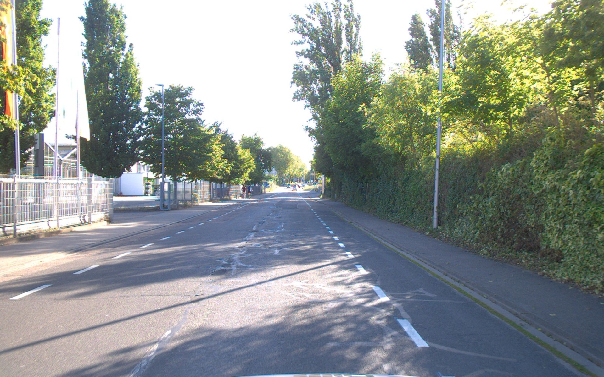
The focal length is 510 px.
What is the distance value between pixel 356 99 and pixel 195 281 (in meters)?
22.8

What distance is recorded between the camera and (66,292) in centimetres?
737

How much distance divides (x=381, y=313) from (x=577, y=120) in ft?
18.3

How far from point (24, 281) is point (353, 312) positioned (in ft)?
18.4

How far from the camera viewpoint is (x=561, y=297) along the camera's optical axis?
6926mm

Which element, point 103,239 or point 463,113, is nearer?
point 463,113

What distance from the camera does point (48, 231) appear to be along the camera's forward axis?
15.8 meters

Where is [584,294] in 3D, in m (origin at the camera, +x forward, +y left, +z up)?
(7.07, -3.87, -1.45)

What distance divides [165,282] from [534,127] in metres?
7.41

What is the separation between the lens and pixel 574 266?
8.00 meters

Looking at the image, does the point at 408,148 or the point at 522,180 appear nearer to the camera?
the point at 522,180

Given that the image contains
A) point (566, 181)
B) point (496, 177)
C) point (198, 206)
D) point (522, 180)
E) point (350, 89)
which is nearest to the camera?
point (566, 181)

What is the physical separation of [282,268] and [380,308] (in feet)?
10.9

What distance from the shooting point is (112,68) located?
99.8 ft

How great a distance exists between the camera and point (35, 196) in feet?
50.4

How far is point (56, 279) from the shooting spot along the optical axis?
8382 millimetres

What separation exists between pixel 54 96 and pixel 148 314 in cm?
1808

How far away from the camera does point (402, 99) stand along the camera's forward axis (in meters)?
21.3

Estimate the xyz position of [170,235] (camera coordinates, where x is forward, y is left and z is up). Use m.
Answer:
(16.21, 4.37, -1.51)

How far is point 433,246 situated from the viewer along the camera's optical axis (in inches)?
510

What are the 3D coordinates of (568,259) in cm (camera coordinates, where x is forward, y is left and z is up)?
(814, -420, -114)

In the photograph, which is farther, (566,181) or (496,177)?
(496,177)

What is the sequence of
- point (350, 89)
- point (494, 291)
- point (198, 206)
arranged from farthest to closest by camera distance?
point (198, 206) > point (350, 89) > point (494, 291)
